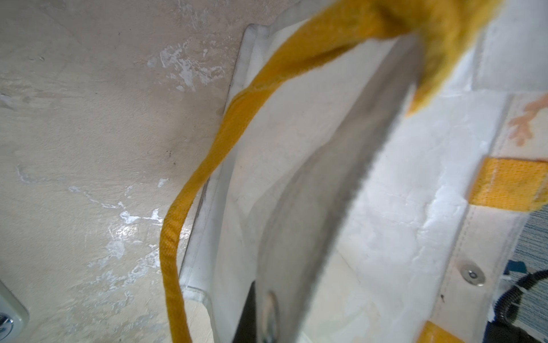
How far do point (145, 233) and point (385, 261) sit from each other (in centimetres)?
27.6

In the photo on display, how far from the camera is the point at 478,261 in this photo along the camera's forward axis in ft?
0.61

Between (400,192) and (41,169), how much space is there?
357 millimetres

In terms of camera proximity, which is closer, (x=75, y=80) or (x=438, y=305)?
(x=75, y=80)

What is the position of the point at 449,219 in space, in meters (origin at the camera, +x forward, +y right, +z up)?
(0.193, 0.183, -0.049)

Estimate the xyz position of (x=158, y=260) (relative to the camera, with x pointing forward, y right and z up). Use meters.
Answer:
(0.231, -0.131, -0.105)

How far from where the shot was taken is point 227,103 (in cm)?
22.7

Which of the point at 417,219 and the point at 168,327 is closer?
the point at 417,219

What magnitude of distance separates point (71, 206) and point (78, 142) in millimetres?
60

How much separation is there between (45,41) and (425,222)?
38.6cm

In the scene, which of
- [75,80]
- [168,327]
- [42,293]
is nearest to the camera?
[75,80]

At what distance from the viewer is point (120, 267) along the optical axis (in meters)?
0.22

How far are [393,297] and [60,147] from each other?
36.5 centimetres

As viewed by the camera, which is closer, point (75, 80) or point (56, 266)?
point (75, 80)

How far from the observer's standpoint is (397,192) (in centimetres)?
21.6

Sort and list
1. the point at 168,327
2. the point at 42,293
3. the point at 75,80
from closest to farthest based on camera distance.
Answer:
the point at 75,80
the point at 42,293
the point at 168,327

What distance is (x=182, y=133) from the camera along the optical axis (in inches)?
8.45

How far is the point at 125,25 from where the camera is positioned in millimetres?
177

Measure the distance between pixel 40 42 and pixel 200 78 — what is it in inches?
4.94

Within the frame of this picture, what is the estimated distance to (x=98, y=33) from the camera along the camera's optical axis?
17.1 centimetres

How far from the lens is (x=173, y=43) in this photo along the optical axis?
0.20 metres

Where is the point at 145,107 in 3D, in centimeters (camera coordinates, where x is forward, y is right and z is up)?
(19.6, -12.4, 5.7)

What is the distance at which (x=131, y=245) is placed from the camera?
21.6 centimetres
